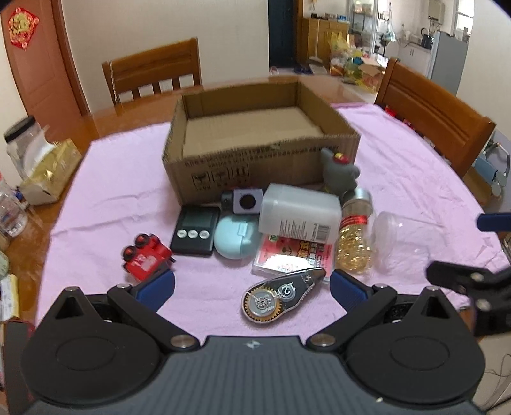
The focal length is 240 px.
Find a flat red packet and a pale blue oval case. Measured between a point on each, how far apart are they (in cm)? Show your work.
Flat red packet: pixel (289, 257), depth ≈ 24.8 cm
Pale blue oval case: pixel (236, 239), depth ≈ 25.1 cm
Difference in the image plane ≈ 5.9 cm
Depth difference = 25.1 - 24.8 = 0.3 cm
Distance = √(difference in the image plane² + depth difference²) = √(5.9² + 0.3²) = 5.9 cm
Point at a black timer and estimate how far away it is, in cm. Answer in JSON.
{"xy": [194, 228], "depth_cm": 27.9}
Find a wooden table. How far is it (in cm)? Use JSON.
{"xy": [80, 133], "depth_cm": 50.7}
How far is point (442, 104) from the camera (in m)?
0.407
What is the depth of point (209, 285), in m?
0.239
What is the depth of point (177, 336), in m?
0.061
